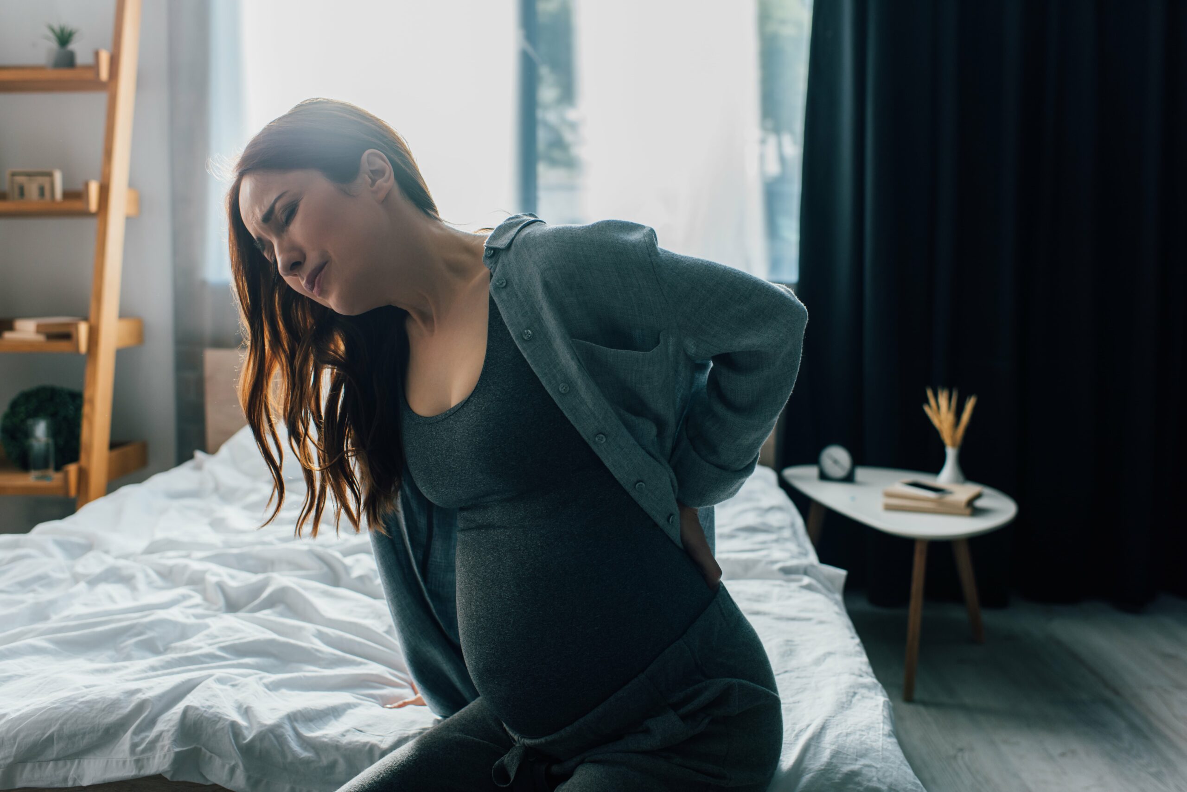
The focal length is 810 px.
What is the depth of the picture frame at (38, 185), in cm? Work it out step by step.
Edge pixels: (6, 185), (62, 185)
Physical size across the line of sight: about 16.7 cm
Size in the image = 62 - 6 = 56 px
Distance from the camera = focal length * physical size / size in the image = 810 * 16.7 / 56 = 241.6 cm
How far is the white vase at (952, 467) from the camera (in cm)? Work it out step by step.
Edge pixels: (950, 446), (950, 484)
Physical size across the line of sight: about 10.0 cm
Size in the image = 484 - 446 = 38 px
Distance from the camera = focal length * physical size / size in the image = 810 * 10.0 / 38 = 213.2 cm
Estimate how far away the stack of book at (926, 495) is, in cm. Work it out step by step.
Edge pixels: (883, 489), (980, 495)
Physical size across the line of sight: about 24.3 cm
Size in the image = sqrt((980 - 883)^2 + (495 - 489)^2) = 97 px
Distance from the camera = focal length * physical size / size in the image = 810 * 24.3 / 97 = 202.9 cm
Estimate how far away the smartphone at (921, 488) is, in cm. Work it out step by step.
Edge pixels: (896, 485), (952, 492)
Physical size across the line of sight: about 14.5 cm
Size in the image = sqrt((952 - 896)^2 + (492 - 485)^2) = 56 px
Distance from the camera = focal length * physical size / size in the image = 810 * 14.5 / 56 = 209.7 cm
